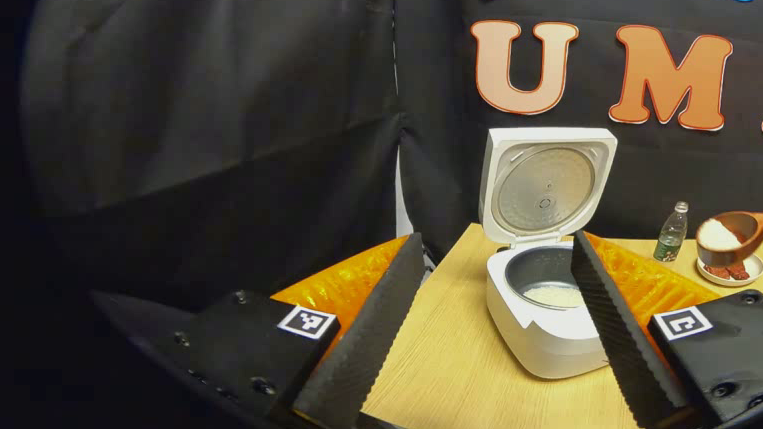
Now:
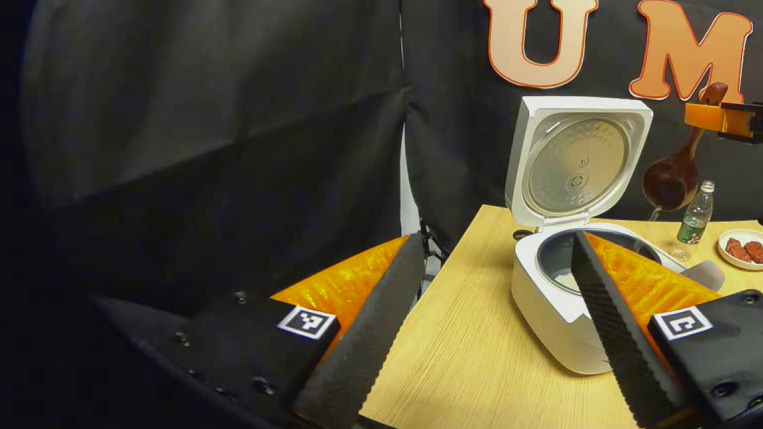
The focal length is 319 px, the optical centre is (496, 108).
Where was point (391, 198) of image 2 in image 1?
[387, 215]
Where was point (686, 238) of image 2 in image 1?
[661, 256]
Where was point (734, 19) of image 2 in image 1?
[713, 41]
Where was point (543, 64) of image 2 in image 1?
[527, 91]
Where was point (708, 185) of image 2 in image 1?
[682, 206]
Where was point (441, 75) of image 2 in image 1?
[432, 101]
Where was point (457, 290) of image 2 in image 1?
[438, 300]
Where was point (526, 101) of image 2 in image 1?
[492, 133]
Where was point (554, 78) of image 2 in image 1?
[537, 104]
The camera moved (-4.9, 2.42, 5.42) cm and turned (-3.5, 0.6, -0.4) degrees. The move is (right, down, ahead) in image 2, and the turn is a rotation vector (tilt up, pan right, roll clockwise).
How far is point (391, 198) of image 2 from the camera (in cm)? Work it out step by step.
Match in image 1: (387, 215)
Lens distortion: too large to triangulate
Depth by eye: about 95.1 cm
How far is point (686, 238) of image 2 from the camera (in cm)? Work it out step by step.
Match in image 1: (661, 256)
Lens distortion: too large to triangulate
Depth by eye: about 54.3 cm
